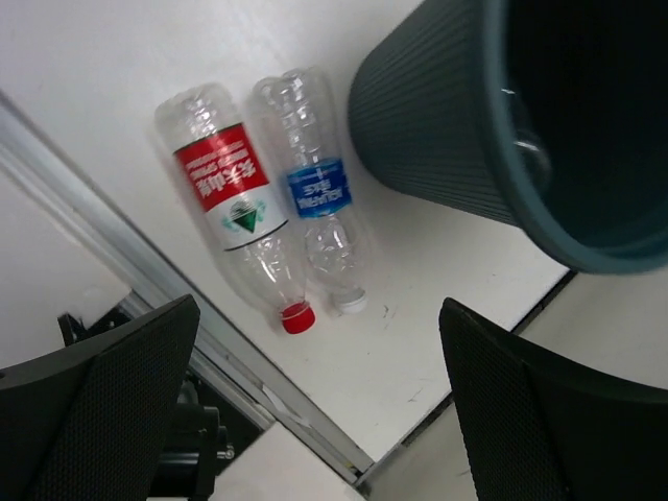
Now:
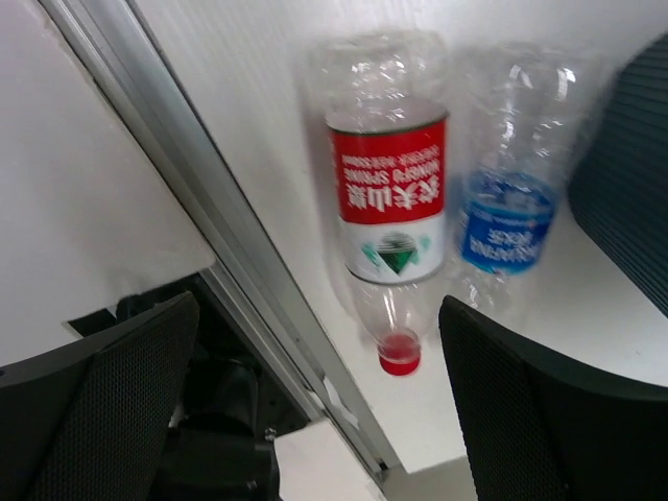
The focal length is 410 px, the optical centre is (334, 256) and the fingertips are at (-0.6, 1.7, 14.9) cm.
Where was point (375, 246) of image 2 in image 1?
[229, 218]
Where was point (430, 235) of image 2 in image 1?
[262, 199]
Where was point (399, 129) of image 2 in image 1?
[210, 134]
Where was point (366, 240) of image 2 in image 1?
[222, 216]
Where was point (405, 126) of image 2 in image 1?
[214, 132]
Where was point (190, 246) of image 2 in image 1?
[107, 283]
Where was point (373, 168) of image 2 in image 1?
[205, 163]
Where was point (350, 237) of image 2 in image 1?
[213, 222]
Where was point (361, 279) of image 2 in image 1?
[233, 249]
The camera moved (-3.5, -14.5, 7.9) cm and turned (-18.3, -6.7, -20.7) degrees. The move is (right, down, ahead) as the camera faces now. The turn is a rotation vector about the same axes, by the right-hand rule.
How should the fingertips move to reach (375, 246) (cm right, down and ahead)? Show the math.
Same point in image 1: (229, 218)
Lens distortion: small
Corrected for the turn = (229, 218) rotated by (18.3, 6.7, 20.7) degrees = (317, 52)
Disparity in y = 52 - 246 = -194 px
Pixels from centre = 52 - 256 = -204 px
Depth = (focal length * move down - pixels from centre * move ahead) / disparity = (410 * (-14.5) - (-204) * 7.9) / (-194) = (-5945 - (-1611.6)) / (-194) = -4333.4 / (-194) = 22.3 cm
Right of the camera = (x - centre x) * depth / focal length = (375 - 334) * 22.3 / 410 = 2.2 cm
Down from the camera = (y - centre y) * depth / focal length = (246 - 256) * 22.3 / 410 = -0.5 cm
From the fingertips = (right, down, depth) - fingertips = (2.2, -0.5, 22.3) - (-0.6, 1.7, 14.9) = (2.8, -2.2, 7.4) cm
If I closed now, would that point be between the fingertips? no
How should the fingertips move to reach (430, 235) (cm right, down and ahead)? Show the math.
Same point in image 1: (262, 199)
Lens distortion: small
Corrected for the turn = (262, 199) rotated by (18.3, 6.7, 20.7) degrees = (357, 42)
Disparity in y = 42 - 235 = -193 px
Pixels from centre = 42 - 256 = -214 px
Depth = (focal length * move down - pixels from centre * move ahead) / disparity = (410 * (-14.5) - (-214) * 7.9) / (-193) = (-5945 - (-1690.6)) / (-193) = -4254.4 / (-193) = 22.0 cm
Right of the camera = (x - centre x) * depth / focal length = (430 - 334) * 22.0 / 410 = 5.2 cm
Down from the camera = (y - centre y) * depth / focal length = (235 - 256) * 22.0 / 410 = -1.1 cm
From the fingertips = (right, down, depth) - fingertips = (5.2, -1.1, 22.0) - (-0.6, 1.7, 14.9) = (5.8, -2.8, 7.1) cm
If I closed now, would that point be between the fingertips? no
